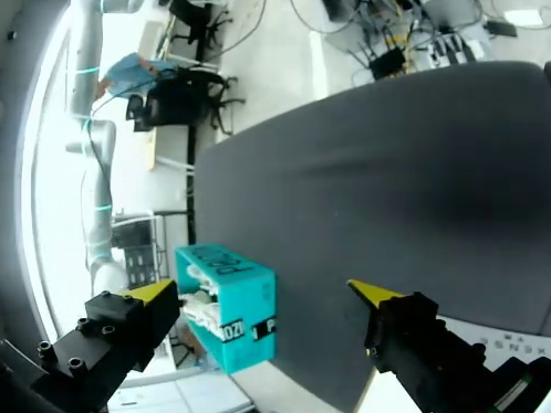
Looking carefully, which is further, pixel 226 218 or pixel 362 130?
pixel 226 218

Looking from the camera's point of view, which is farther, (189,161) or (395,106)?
(189,161)

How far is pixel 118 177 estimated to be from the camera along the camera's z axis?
8.492ft

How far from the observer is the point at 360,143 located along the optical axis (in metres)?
0.37

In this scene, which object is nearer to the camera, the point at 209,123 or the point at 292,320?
the point at 292,320

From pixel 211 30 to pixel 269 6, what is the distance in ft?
4.11

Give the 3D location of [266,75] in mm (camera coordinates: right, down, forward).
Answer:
(-73, -1165, 1848)

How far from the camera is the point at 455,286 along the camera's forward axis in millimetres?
245

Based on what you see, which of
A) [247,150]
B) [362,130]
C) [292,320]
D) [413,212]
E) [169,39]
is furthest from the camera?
[169,39]

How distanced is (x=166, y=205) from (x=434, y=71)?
3287 mm

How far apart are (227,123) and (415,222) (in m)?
2.45

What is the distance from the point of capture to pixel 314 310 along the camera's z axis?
1.543 ft

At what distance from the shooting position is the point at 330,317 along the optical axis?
0.43 meters

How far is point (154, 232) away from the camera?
8.381ft

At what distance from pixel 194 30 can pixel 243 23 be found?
808 mm

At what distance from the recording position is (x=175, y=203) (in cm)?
309.8

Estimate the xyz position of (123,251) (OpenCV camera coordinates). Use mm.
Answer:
(-1814, 561, 2346)

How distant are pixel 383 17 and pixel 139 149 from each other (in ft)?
10.19

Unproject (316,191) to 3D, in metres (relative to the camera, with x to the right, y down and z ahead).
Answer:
(0.083, -0.029, 0.461)

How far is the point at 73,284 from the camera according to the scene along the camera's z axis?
219.1 cm

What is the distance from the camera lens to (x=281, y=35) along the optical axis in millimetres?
1648

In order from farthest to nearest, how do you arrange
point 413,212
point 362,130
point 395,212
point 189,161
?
1. point 189,161
2. point 362,130
3. point 395,212
4. point 413,212

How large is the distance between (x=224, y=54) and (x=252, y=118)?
1350mm
